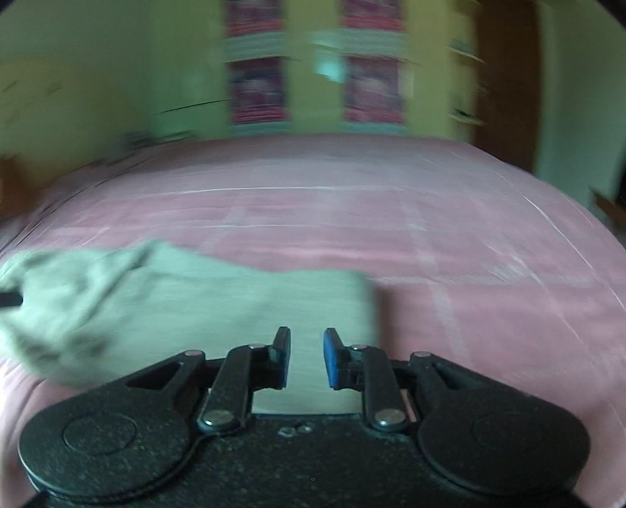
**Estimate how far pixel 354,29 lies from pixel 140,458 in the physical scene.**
roughly 205.3 cm

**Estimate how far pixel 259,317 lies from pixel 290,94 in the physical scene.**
roughly 180.4 cm

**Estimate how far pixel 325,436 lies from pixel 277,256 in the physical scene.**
roughly 34.2 cm

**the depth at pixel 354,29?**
Depth: 135.7 cm.

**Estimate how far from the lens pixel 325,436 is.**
Around 5.3 cm.

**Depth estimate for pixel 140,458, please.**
3.9 cm from the camera.

